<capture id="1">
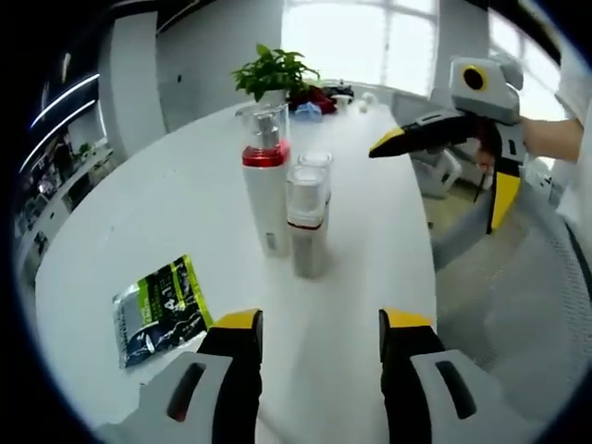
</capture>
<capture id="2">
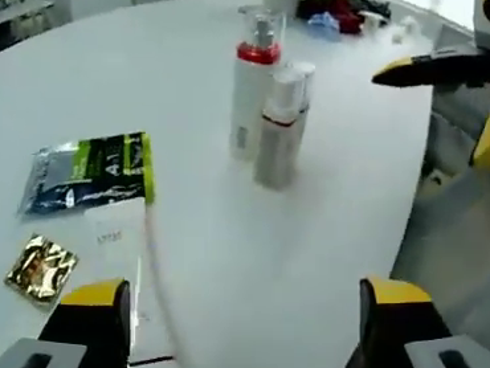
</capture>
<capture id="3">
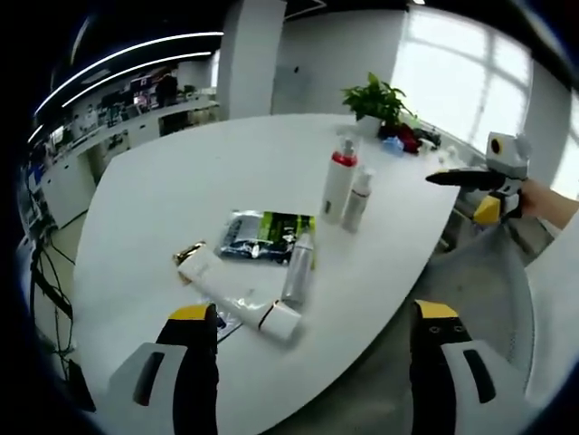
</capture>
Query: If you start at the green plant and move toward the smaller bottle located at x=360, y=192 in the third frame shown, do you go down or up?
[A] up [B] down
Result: [B] down
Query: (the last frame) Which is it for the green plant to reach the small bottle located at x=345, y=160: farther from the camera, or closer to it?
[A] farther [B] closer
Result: [B] closer
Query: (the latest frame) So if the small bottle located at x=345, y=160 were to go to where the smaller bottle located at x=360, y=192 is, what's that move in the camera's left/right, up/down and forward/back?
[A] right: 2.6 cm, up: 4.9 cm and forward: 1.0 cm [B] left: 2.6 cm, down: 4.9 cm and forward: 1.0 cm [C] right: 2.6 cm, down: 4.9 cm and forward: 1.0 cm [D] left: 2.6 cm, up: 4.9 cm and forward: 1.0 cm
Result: [C] right: 2.6 cm, down: 4.9 cm and forward: 1.0 cm
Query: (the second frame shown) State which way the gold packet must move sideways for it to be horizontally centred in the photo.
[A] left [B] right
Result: [B] right
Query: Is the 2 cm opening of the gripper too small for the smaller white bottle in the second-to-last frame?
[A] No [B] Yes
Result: [B] Yes
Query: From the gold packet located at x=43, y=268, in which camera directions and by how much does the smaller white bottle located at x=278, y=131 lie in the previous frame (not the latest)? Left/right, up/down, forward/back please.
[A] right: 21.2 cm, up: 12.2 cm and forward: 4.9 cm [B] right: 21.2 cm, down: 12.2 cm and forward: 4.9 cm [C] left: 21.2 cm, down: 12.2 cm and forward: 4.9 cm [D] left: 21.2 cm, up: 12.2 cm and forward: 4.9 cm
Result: [A] right: 21.2 cm, up: 12.2 cm and forward: 4.9 cm
